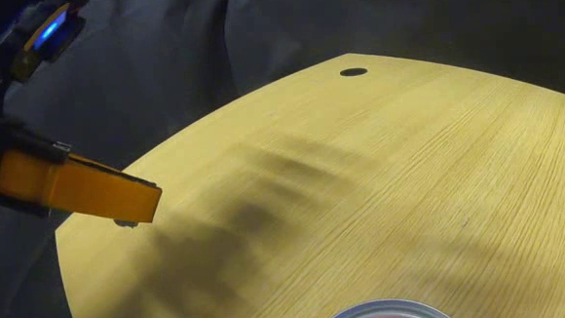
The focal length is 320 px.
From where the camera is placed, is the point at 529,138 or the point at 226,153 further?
the point at 226,153

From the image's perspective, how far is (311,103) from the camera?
468 mm

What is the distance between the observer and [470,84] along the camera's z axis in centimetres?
42.5

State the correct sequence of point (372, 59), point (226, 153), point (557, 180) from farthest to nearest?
point (372, 59) → point (226, 153) → point (557, 180)

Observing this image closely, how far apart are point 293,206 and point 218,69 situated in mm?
537

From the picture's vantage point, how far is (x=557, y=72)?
0.356 metres

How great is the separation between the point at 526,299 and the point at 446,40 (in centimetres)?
50.8

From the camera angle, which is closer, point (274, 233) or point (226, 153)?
point (274, 233)

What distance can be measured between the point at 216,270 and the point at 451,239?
0.188 metres

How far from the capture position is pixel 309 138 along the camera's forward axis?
14.83 inches

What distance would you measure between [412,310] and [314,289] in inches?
4.61

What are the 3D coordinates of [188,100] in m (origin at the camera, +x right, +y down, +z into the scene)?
(-0.236, -0.167, 0.734)

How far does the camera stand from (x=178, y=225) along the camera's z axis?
30.6 centimetres

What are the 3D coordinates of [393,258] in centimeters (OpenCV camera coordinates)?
(7.6, 7.8, 19.7)

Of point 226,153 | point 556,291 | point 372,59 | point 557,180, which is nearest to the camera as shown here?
point 556,291

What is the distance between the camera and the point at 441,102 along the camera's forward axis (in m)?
0.385

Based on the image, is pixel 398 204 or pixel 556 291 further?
pixel 398 204

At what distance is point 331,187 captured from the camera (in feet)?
0.934

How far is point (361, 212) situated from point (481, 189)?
10.9 centimetres

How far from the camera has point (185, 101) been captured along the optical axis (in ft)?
2.414

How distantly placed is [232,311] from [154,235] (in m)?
0.150

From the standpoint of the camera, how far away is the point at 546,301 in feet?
0.405

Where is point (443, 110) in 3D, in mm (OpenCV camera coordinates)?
(199, -80, 364)
